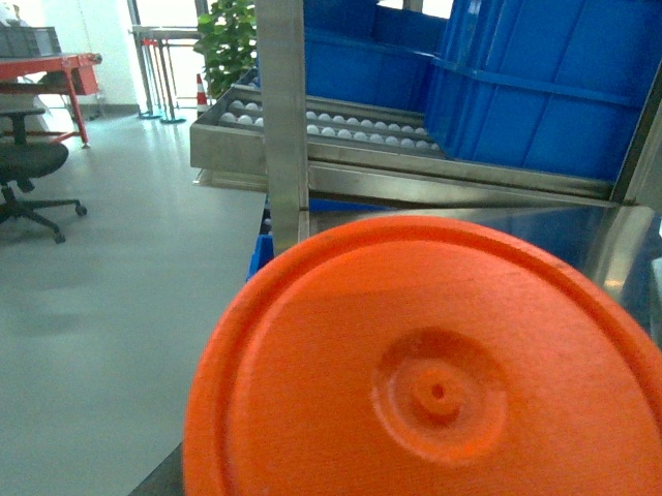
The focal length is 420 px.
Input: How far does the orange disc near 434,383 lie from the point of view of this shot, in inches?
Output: 3.0 in
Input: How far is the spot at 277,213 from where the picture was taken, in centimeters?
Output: 70.4 cm
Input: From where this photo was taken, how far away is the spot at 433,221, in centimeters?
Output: 9.6 cm
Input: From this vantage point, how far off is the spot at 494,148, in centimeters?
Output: 78.9 cm
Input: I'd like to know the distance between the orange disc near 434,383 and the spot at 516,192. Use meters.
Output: 0.747 m
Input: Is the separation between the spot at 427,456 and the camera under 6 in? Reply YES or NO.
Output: YES
